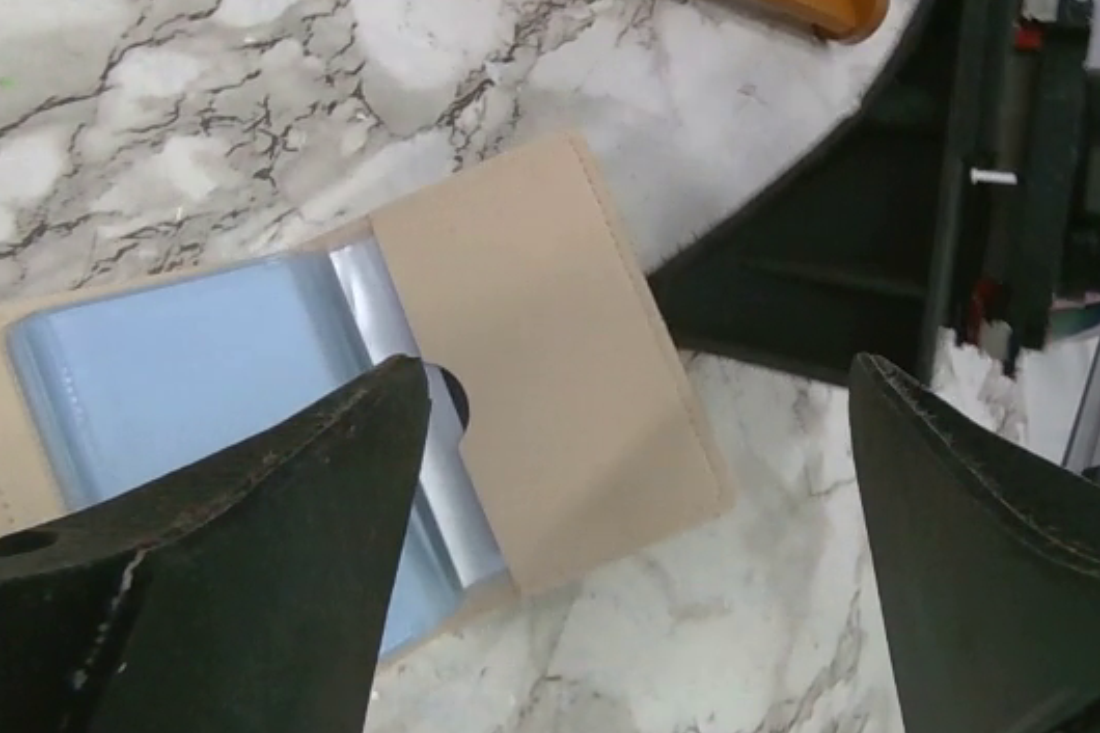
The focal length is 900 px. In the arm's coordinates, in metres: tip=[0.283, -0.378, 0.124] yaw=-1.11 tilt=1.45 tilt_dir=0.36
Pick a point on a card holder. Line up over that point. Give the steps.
Card holder: pixel (540, 337)
Going straight down, the gripper lands at: (359, 514)
Offset right in the image: about 0.017 m
Offset up in the image: about 0.034 m
Image right, in the arm's axes = (cos(yaw), sin(yaw)) = (cos(-1.11), sin(-1.11)) = (0.445, -0.896)
Image up, in the arm's axes = (-sin(yaw), cos(yaw)) = (0.896, 0.445)
Move = offset right * image right + offset up * image up = 0.017 * (0.445, -0.896) + 0.034 * (0.896, 0.445) = (0.038, 0.000) m
Target = tip + move = (0.283, -0.378) + (0.038, 0.000) = (0.321, -0.378) m
Distance to move = sqrt(0.038^2 + 0.000^2) = 0.038 m
Already lined up (within 0.02 m)? 0.038 >= 0.02, so no
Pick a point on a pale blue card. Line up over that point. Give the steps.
Pale blue card: pixel (173, 378)
Going straight down, the gripper lands at: (359, 514)
Offset right in the image: about -0.050 m
Offset up in the image: about 0.018 m
Image right, in the arm's axes = (cos(yaw), sin(yaw)) = (cos(-1.11), sin(-1.11)) = (0.445, -0.896)
Image up, in the arm's axes = (-sin(yaw), cos(yaw)) = (0.896, 0.445)
Move = offset right * image right + offset up * image up = -0.050 * (0.445, -0.896) + 0.018 * (0.896, 0.445) = (-0.006, 0.053) m
Target = tip + move = (0.283, -0.378) + (-0.006, 0.053) = (0.277, -0.325) m
Distance to move = sqrt((-0.006)^2 + 0.053^2) = 0.053 m
Already lined up (within 0.02 m)? 0.053 >= 0.02, so no
